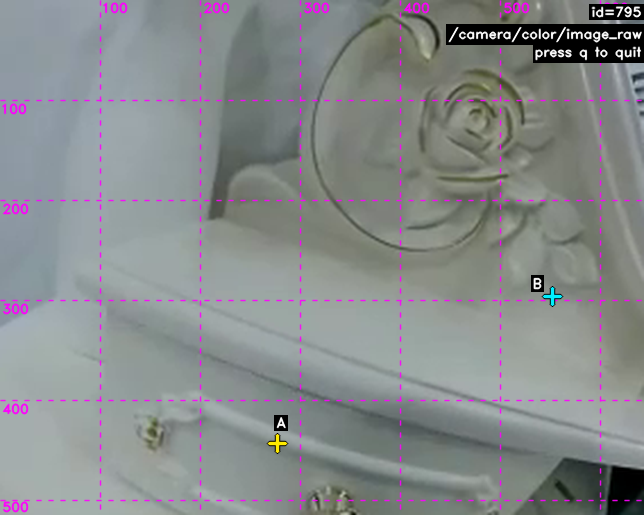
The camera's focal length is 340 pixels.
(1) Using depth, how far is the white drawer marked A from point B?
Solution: 21 centimetres
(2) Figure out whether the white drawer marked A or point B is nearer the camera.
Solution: the white drawer marked A
